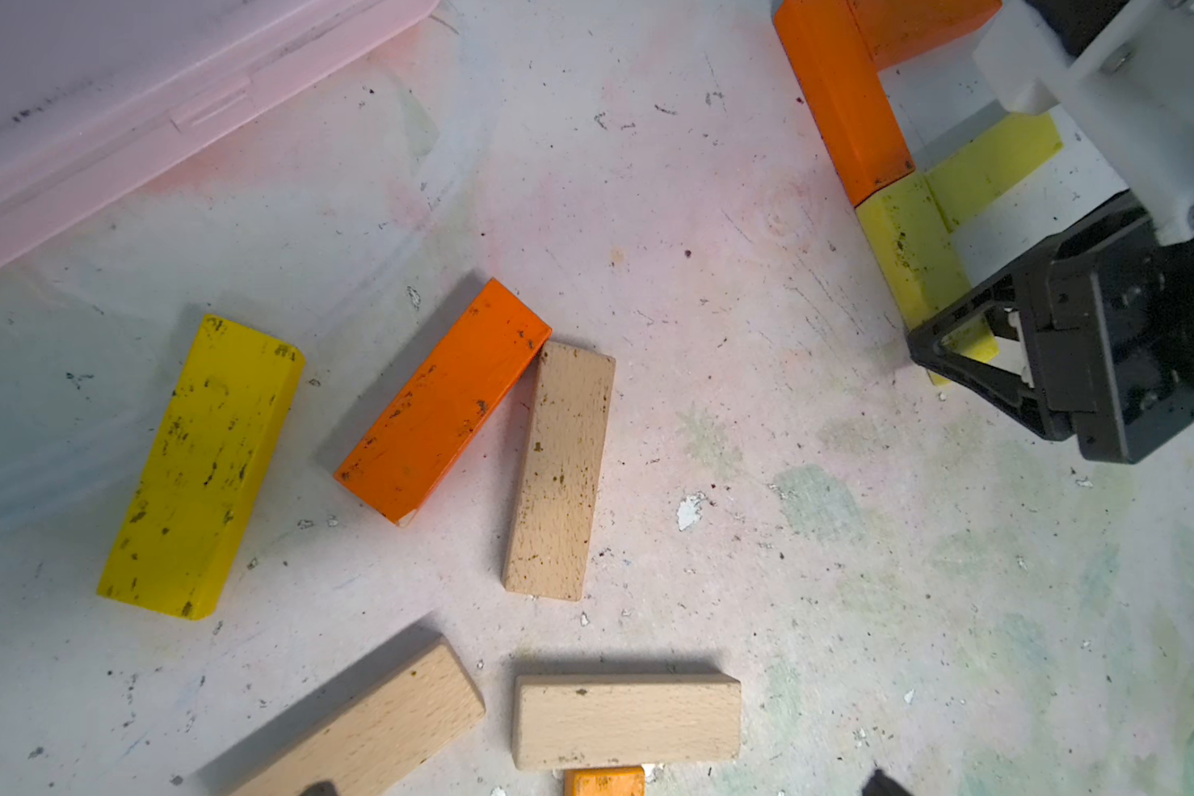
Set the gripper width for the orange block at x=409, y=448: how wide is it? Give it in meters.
About 0.029 meters across.
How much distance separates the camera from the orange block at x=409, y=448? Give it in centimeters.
Its depth is about 19.0 centimeters.
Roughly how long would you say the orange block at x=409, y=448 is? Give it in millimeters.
Around 86 millimeters, longest side.
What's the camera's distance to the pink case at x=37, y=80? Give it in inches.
Close to 6.1 inches.
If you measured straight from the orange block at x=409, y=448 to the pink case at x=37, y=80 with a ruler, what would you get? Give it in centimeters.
Roughly 13.8 centimeters.
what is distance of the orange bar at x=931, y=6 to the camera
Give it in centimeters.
Close to 25.4 centimeters.
